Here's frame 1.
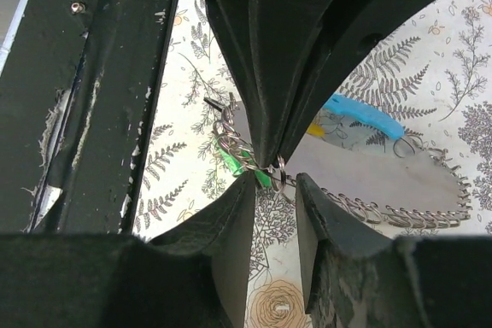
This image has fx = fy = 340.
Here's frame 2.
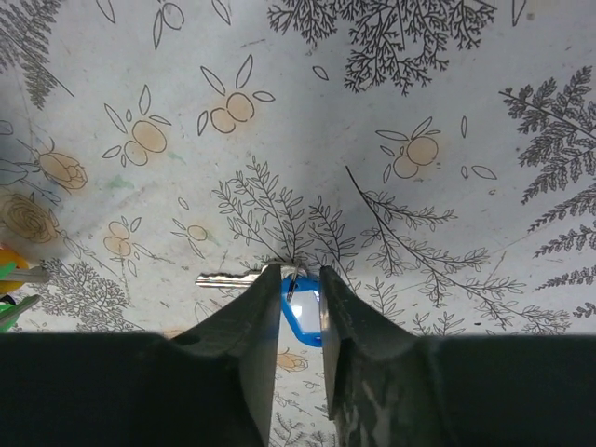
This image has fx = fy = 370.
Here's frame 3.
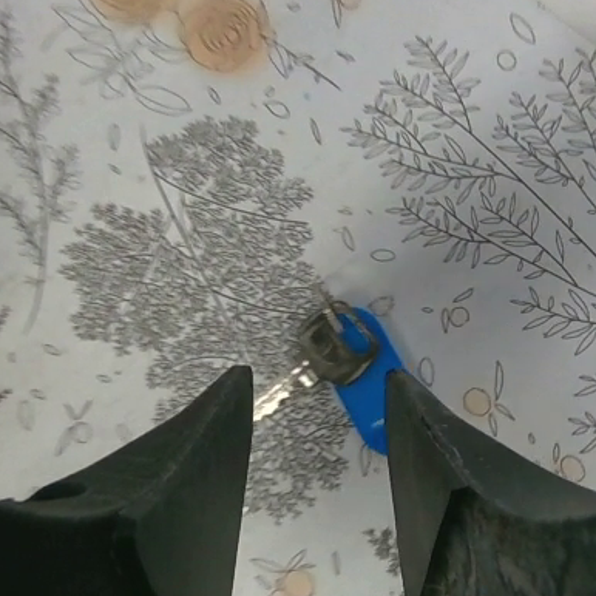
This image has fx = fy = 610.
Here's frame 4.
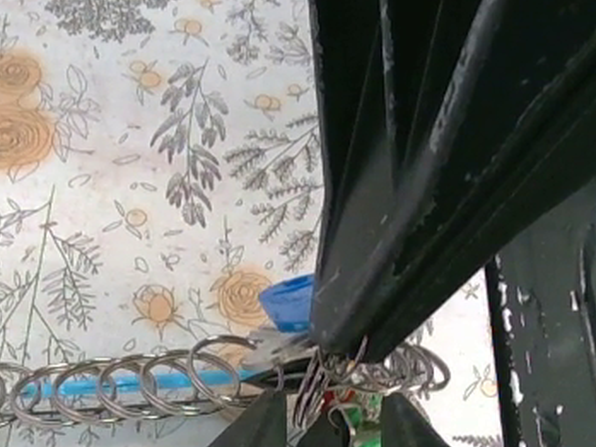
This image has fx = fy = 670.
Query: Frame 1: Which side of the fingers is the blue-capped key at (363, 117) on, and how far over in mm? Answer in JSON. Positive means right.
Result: {"right_mm": 68}
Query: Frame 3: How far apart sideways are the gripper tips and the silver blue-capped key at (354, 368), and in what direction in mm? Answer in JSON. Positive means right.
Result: {"right_mm": 11}
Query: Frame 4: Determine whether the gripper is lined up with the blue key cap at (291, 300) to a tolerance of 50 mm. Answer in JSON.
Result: {"value": true}
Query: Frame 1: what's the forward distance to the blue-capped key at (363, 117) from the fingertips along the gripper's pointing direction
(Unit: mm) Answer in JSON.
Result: {"value_mm": 98}
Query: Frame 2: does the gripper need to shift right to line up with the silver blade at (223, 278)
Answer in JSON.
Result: {"value": false}
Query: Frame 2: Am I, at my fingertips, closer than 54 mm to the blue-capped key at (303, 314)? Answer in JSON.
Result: {"value": true}
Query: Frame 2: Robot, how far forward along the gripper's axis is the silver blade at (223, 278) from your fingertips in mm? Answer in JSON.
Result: {"value_mm": 6}
